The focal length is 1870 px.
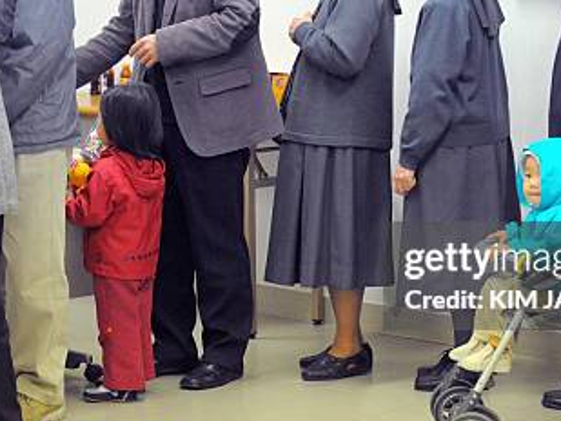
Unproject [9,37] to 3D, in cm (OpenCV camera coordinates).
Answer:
(-75, -48, 517)

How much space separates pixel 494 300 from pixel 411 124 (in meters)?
0.79

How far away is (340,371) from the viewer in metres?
6.02

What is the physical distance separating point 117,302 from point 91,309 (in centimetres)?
162

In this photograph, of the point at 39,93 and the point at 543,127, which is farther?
the point at 543,127

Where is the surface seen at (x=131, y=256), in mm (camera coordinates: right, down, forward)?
(-444, 138, 5579)

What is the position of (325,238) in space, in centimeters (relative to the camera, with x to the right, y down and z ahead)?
(14, 9, 593)

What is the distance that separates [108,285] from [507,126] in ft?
4.44

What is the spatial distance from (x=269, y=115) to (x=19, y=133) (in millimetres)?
964

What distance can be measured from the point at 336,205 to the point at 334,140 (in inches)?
8.2

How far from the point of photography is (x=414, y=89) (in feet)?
18.9

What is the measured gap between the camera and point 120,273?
18.3 feet

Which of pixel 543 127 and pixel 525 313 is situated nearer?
pixel 525 313

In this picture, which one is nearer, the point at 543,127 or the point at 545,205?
the point at 545,205

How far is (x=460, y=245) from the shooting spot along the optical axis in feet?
19.2

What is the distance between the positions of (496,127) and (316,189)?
1.96ft

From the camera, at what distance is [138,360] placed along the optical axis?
5.63 metres

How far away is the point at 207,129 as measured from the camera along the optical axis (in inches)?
227

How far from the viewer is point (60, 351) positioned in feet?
17.8

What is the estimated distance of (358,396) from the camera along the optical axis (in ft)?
19.0

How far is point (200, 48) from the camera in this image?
5659 millimetres
